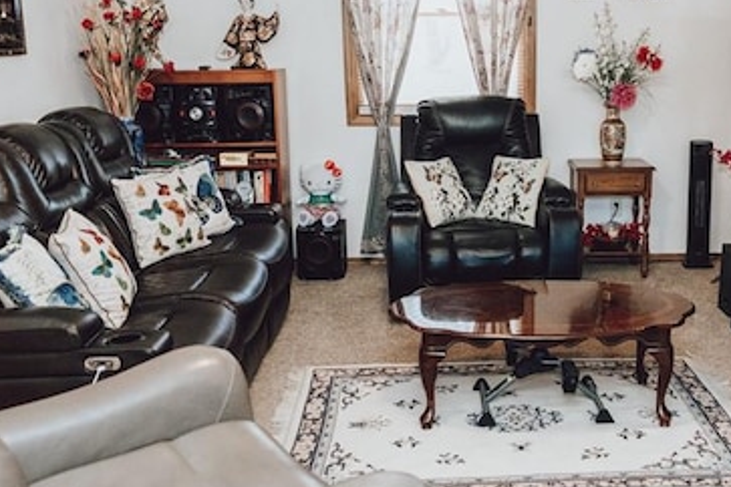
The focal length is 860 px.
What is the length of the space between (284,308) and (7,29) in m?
1.83

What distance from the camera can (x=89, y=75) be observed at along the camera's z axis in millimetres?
4914

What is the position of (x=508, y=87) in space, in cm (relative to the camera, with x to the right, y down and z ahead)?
(91, -99, 537)

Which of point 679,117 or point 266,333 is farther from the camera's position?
point 679,117

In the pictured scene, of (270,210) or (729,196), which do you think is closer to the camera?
(270,210)

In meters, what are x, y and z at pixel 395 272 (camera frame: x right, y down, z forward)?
(0.15, 0.14, 4.18)

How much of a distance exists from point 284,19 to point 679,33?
245 centimetres

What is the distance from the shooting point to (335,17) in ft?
17.4

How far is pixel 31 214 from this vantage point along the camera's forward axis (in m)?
3.29

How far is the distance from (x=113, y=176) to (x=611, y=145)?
9.34ft

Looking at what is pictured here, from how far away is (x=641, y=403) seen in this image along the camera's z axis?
330 cm

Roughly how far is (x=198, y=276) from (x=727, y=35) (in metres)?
3.62

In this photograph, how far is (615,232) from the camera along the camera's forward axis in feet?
17.3

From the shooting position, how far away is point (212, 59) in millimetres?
5436

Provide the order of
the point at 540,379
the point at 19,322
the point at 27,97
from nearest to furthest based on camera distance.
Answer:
the point at 19,322 → the point at 540,379 → the point at 27,97

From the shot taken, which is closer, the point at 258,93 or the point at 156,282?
the point at 156,282

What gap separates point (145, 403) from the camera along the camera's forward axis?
2.03 meters

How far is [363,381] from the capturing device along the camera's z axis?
3.67 meters

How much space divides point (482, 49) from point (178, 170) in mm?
2099

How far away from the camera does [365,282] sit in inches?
203

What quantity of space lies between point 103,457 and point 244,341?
1304mm

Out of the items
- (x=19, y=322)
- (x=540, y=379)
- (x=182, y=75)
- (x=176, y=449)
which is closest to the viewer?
(x=176, y=449)

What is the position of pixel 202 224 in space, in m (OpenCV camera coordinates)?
(-0.76, -0.09, 4.15)
